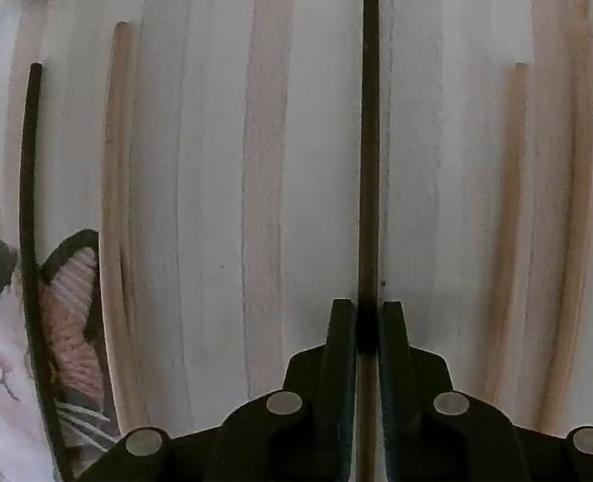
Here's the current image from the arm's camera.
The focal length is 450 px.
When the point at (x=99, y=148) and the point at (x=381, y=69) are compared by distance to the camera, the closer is the point at (x=381, y=69).
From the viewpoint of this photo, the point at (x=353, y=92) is 119 millimeters away.
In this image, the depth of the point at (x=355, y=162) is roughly 122 millimeters.
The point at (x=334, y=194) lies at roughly 124 millimeters from the camera.
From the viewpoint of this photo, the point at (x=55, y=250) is 145 millimeters away.
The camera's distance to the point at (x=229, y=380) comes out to 138 millimeters.
